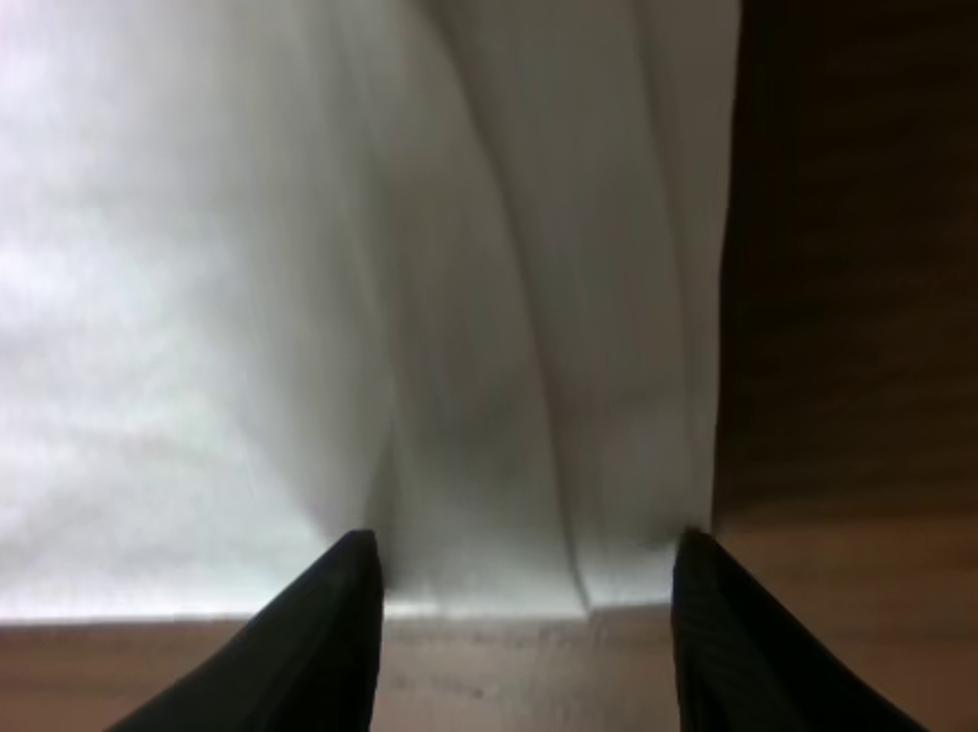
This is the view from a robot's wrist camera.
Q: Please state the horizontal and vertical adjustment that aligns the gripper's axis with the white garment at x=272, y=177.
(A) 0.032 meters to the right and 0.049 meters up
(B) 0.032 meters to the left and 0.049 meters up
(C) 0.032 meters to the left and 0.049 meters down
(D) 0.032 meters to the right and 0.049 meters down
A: B
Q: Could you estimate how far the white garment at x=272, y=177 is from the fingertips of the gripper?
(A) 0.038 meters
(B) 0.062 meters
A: B
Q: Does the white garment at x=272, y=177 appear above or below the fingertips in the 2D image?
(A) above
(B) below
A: A
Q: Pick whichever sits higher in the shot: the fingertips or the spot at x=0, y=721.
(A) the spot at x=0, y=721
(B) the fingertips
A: B
